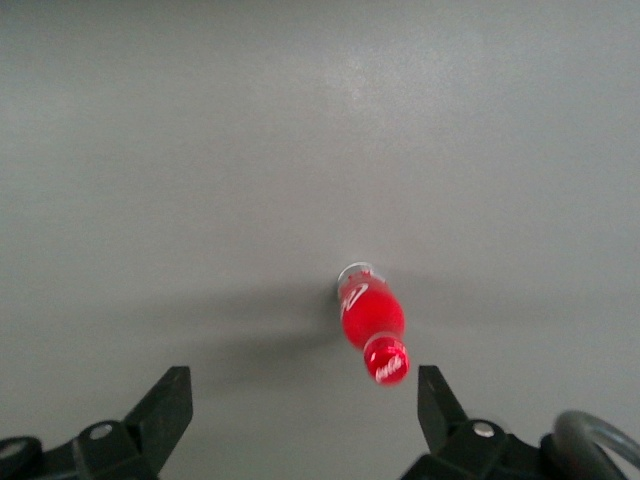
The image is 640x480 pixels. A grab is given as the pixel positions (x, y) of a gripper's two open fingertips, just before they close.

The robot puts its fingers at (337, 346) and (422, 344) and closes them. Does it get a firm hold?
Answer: Yes

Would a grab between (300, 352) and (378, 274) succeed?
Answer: No

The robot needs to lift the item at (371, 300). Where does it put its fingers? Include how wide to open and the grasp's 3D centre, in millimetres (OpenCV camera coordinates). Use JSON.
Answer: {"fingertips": [[347, 361], [412, 328]], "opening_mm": 50, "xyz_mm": [38, 71, 263]}

